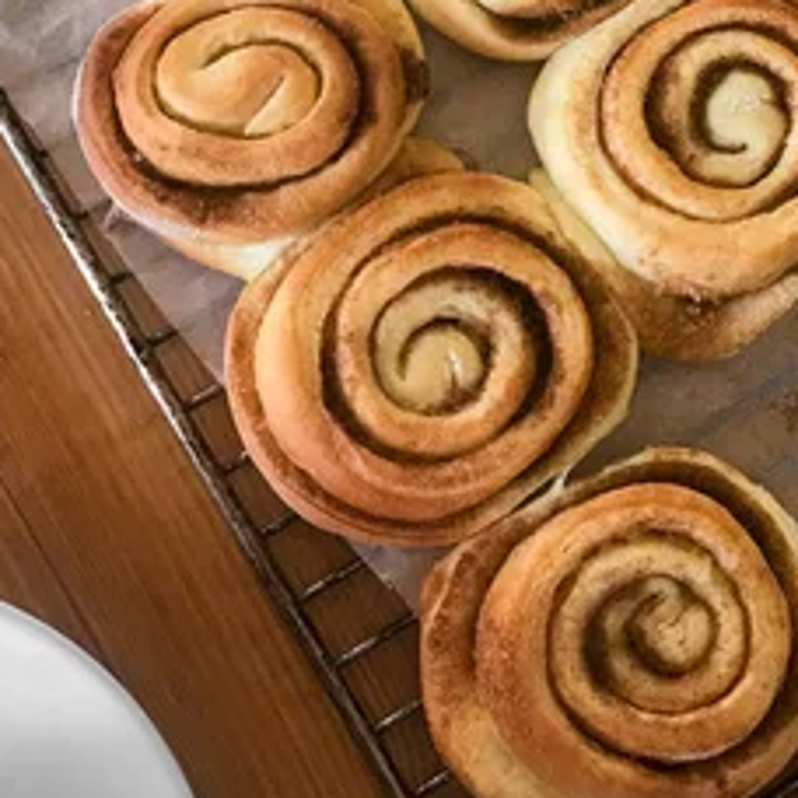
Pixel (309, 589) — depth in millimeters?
880 millimeters, roughly.
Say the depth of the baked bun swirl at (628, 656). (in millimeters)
Roughly 857 millimeters.
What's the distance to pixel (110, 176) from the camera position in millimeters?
Approximately 871 millimeters.
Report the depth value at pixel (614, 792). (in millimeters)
That's 838 millimeters.
